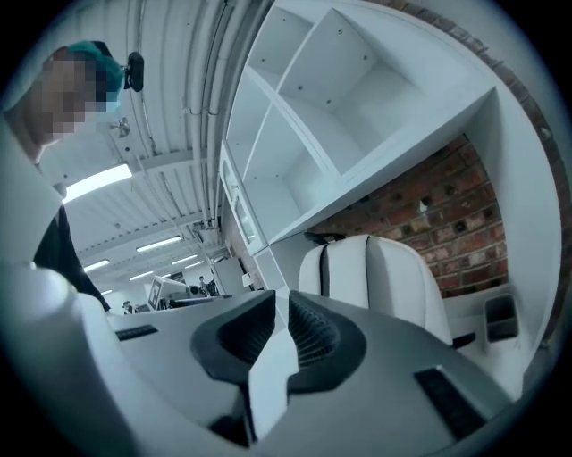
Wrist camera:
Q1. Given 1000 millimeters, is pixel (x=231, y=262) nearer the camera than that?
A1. no

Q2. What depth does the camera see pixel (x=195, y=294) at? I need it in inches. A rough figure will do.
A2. 9 inches

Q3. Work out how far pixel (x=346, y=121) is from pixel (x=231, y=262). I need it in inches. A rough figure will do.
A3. 112 inches

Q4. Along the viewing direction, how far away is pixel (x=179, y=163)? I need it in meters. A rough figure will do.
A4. 1.44 meters

